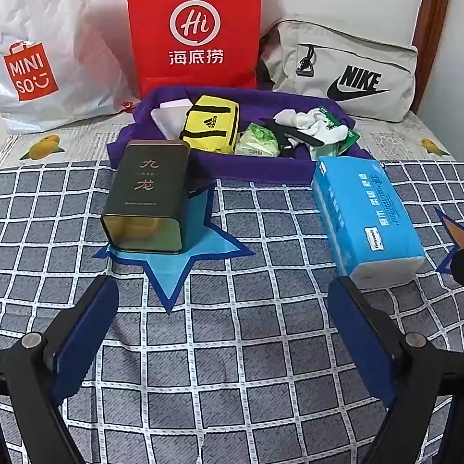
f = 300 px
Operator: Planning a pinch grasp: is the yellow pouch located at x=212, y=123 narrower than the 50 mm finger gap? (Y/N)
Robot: N
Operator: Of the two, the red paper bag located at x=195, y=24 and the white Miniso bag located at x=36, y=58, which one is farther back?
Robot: red paper bag
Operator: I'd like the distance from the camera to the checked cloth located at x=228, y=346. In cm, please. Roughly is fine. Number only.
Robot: 24
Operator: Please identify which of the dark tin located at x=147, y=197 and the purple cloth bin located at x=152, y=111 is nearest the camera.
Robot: dark tin
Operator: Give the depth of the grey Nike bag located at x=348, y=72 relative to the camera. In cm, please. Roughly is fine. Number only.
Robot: 49
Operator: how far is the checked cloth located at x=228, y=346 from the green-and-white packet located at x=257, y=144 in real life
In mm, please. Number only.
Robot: 263
